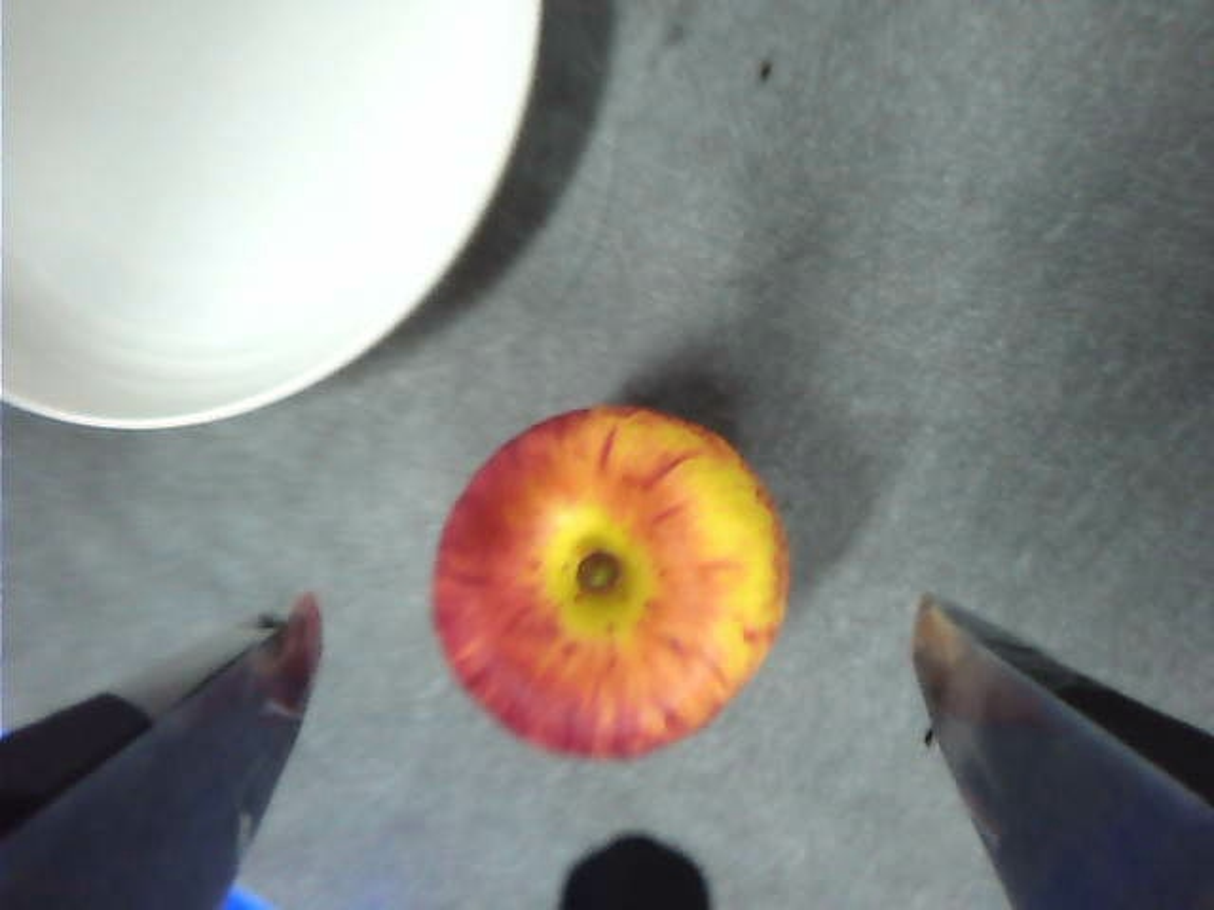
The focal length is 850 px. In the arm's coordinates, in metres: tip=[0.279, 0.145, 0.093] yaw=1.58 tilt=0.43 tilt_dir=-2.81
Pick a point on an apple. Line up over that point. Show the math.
Apple: at (607, 579)
Where the gripper would land: (636, 601)
Gap right in the image ≈ -0.006 m
Gap up in the image ≈ 0.004 m
Image right, in the arm's axes = (cos(yaw), sin(yaw)) = (cos(1.58), sin(1.58)) = (-0.009, 1.000)
Image up, in the arm's axes = (-sin(yaw), cos(yaw)) = (-1.000, -0.009)
Move = gap right * image right + gap up * image up = -0.006 * (-0.009, 1.000) + 0.004 * (-1.000, -0.009) = (-0.004, -0.006) m
Target = tip + move = (0.279, 0.145) + (-0.004, -0.006) = (0.275, 0.139) m
Length of the move = sqrt((-0.004)^2 + (-0.006)^2) = 0.007 m
Already lined up (within 0.02 m)? 0.007 < 0.02, so yes
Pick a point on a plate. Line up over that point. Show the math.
Plate: at (245, 192)
Where the gripper would land: (636, 601)
Gap right in the image ≈ -0.114 m
Gap up in the image ≈ 0.098 m
Image right, in the arm's axes = (cos(yaw), sin(yaw)) = (cos(1.58), sin(1.58)) = (-0.009, 1.000)
Image up, in the arm's axes = (-sin(yaw), cos(yaw)) = (-1.000, -0.009)
Move = gap right * image right + gap up * image up = -0.114 * (-0.009, 1.000) + 0.098 * (-1.000, -0.009) = (-0.097, -0.115) m
Target = tip + move = (0.279, 0.145) + (-0.097, -0.115) = (0.182, 0.030) m
Length of the move = sqrt((-0.097)^2 + (-0.115)^2) = 0.150 m
Already lined up (within 0.02 m)? 0.150 >= 0.02, so no
